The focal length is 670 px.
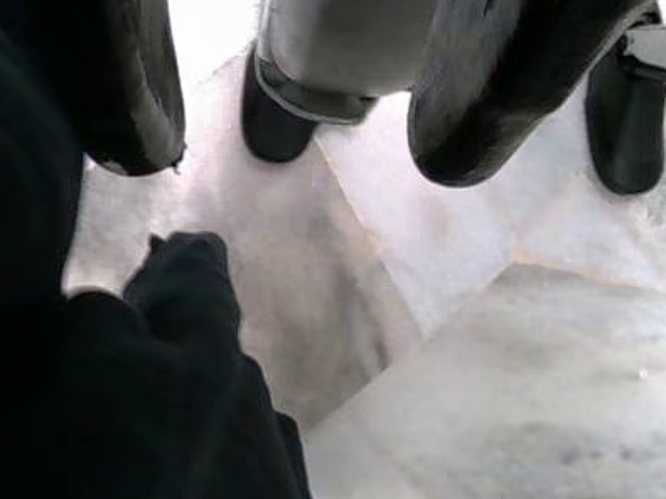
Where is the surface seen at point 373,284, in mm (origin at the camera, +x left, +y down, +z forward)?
(-37, 32, 634)

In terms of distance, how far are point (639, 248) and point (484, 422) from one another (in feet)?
0.740

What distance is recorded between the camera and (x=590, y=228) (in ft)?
2.166

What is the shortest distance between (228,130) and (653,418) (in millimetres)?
497

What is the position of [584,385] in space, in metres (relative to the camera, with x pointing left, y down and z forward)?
(-0.242, 0.131, 0.668)

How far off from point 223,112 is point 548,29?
22.36 inches

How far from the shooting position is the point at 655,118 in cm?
62.8

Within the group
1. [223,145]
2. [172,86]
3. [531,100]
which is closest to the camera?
[531,100]

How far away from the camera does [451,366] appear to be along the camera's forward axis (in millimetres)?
648

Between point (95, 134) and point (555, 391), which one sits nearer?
point (95, 134)

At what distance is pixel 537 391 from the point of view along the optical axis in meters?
0.662

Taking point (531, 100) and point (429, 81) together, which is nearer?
point (531, 100)

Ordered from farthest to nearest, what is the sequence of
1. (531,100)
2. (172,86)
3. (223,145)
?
(223,145)
(172,86)
(531,100)

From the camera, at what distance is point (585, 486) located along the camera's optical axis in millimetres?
675

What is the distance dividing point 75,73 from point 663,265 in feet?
2.284

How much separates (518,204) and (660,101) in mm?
156

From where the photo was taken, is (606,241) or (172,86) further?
(606,241)

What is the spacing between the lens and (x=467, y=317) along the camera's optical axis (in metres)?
0.649

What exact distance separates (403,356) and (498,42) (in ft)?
1.920

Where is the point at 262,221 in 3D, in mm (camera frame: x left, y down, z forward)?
(66, -26, 616)

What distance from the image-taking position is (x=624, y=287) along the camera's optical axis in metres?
0.667

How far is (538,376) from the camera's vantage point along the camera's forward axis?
0.662 metres

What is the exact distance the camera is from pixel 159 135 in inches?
3.56
